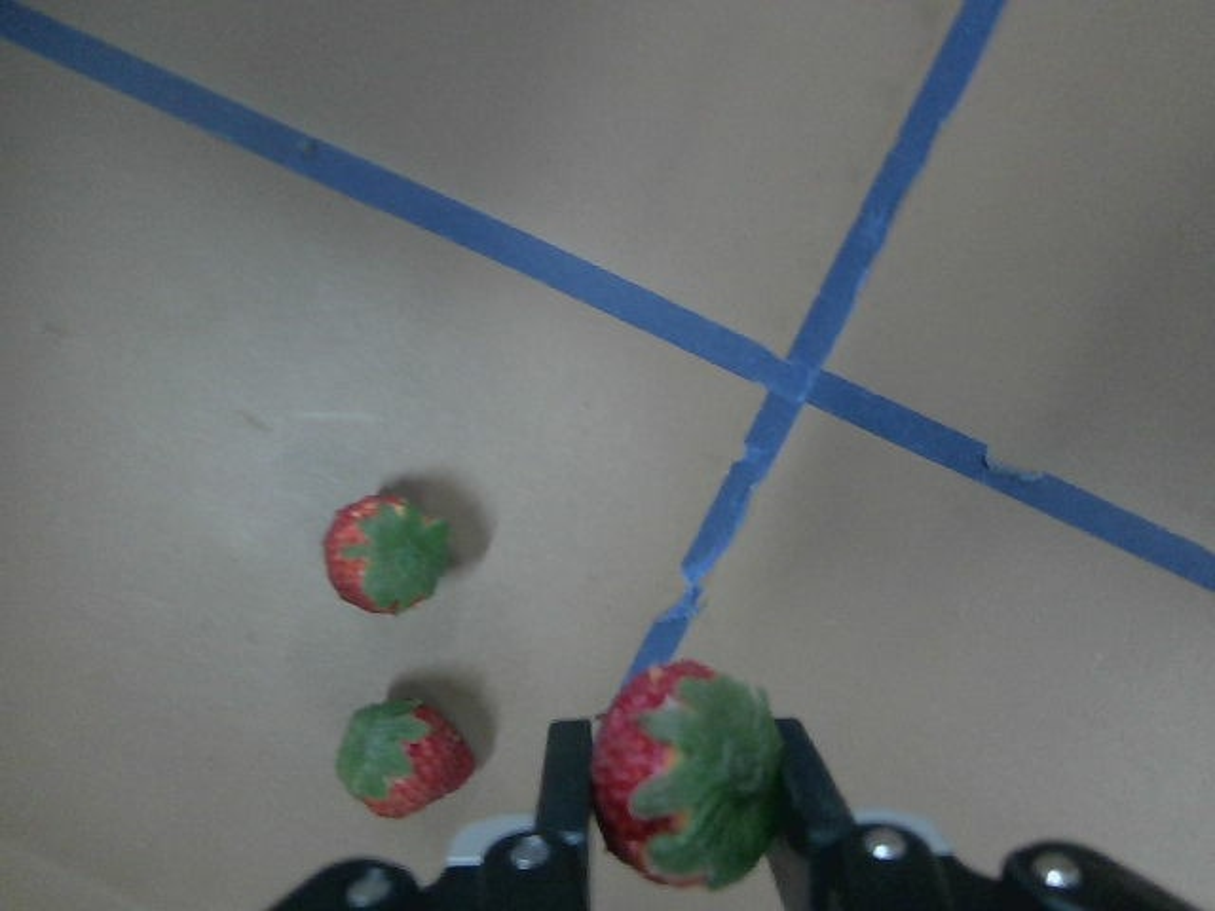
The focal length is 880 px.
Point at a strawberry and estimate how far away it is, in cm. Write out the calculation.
Pixel: (686, 760)
Opposite edges: (592, 769), (778, 777)
Size in the image = sqrt((778 - 592)**2 + (777 - 769)**2) = 186 px
Actual size ~ 3.0 cm
Depth = focal length * actual size / size in the image = 880 * 3.0 / 186 = 14.2 cm
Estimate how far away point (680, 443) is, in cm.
23.6
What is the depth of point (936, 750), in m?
0.253
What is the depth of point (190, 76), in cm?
22.1
